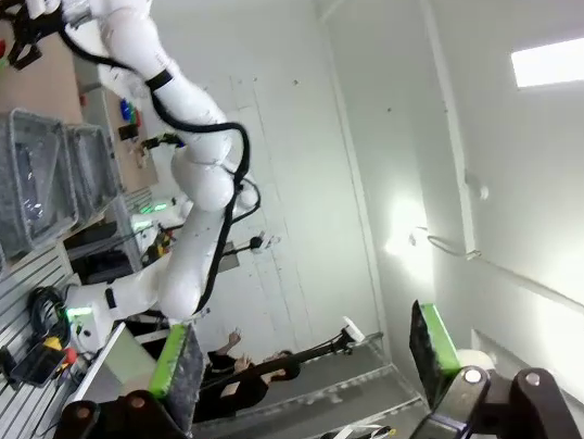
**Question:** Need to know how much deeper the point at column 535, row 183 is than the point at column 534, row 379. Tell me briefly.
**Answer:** By about 161 cm.

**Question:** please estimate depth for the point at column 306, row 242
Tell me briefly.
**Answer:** 432 cm or so.

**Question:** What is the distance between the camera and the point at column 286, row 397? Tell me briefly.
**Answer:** 408 cm.

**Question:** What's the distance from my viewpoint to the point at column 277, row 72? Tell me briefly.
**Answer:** Roughly 391 cm.

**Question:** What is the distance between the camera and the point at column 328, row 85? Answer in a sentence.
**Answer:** The depth is 399 cm.

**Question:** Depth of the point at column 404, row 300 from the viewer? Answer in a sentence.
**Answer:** The depth is 377 cm.

